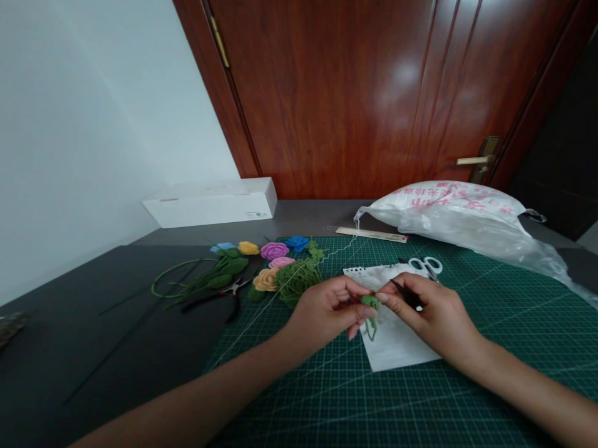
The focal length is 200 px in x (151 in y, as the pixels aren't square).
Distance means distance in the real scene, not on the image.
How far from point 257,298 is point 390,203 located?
15.01 inches

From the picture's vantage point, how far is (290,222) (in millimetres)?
684

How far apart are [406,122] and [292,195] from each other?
0.568 m

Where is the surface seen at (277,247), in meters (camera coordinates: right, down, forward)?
(-0.047, 0.071, 0.467)

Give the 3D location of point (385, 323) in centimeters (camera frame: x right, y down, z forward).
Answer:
(13.0, 20.3, 28.4)

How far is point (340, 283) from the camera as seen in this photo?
24.0 centimetres

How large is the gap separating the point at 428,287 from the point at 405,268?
175mm

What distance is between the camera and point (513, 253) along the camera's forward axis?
21.4 cm

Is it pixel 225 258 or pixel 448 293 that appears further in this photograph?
pixel 225 258

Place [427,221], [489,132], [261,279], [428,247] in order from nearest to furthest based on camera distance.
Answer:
1. [427,221]
2. [261,279]
3. [428,247]
4. [489,132]

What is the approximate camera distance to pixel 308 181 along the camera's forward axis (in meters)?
0.837

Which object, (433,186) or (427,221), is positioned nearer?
(427,221)

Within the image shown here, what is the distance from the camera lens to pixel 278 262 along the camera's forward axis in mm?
442

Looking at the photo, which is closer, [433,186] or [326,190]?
[433,186]

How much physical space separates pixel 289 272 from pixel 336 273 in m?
0.115

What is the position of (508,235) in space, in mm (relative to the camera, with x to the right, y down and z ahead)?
(304, 22, 233)

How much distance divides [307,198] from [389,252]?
53.8 cm

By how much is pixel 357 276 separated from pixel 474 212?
275mm

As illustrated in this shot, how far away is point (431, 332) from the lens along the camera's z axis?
0.568ft

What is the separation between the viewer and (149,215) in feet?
2.447

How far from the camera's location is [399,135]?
0.626 metres

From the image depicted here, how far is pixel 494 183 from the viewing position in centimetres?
61.2

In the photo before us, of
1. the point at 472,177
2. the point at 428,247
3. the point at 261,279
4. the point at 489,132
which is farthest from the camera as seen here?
the point at 472,177
